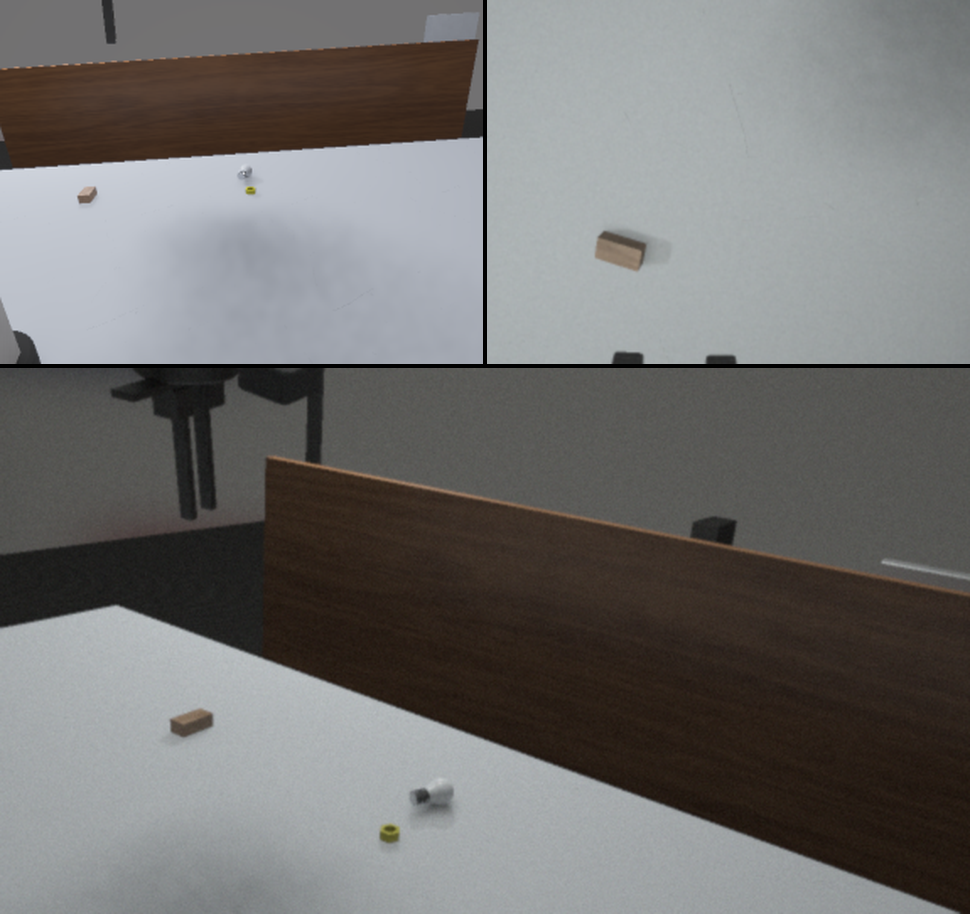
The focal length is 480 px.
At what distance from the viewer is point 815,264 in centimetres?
38.0

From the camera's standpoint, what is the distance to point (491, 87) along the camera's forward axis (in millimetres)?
370

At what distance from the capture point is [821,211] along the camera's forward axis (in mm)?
366

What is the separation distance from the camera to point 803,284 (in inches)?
15.22

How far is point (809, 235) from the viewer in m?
0.37

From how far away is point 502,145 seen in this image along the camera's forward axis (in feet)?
1.26

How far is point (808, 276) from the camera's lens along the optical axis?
1.259 feet

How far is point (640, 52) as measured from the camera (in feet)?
1.14

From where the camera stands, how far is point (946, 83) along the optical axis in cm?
32.6
